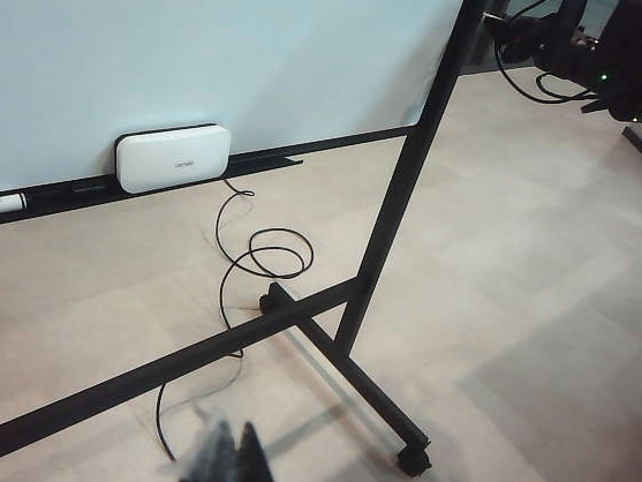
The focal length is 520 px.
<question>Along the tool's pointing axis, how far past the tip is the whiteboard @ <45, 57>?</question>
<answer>39.9 centimeters</answer>
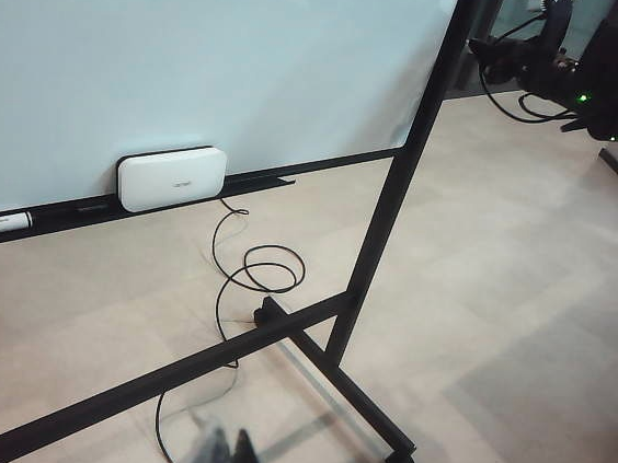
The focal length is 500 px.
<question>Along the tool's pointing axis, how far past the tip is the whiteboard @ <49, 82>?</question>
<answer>39.9 centimeters</answer>
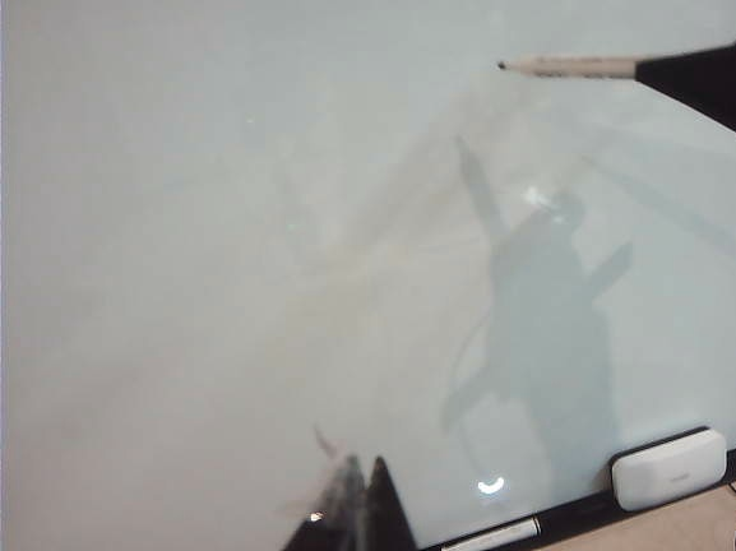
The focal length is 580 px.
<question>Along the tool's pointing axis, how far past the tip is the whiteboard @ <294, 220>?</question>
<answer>37.2 centimeters</answer>
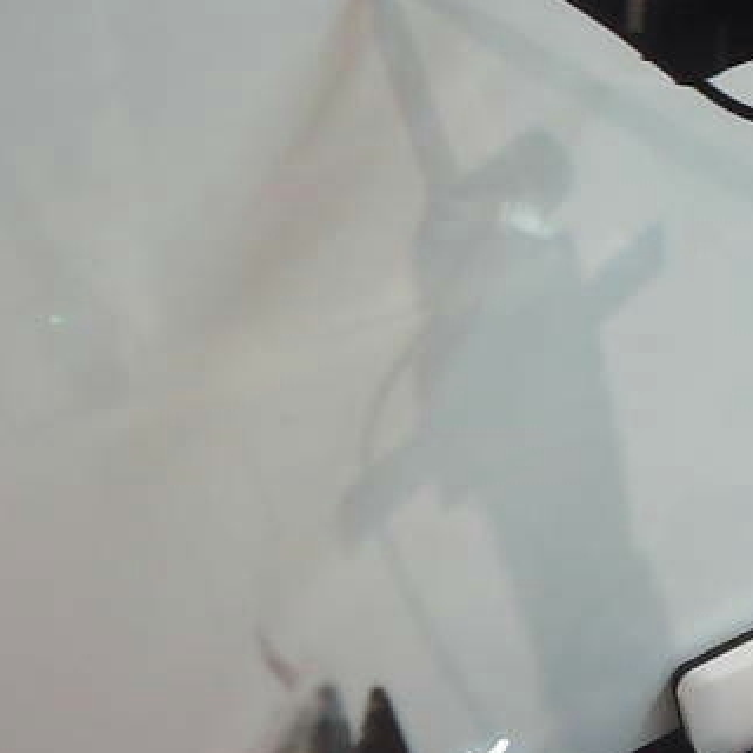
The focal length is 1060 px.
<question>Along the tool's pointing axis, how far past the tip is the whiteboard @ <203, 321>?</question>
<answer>36.6 centimeters</answer>
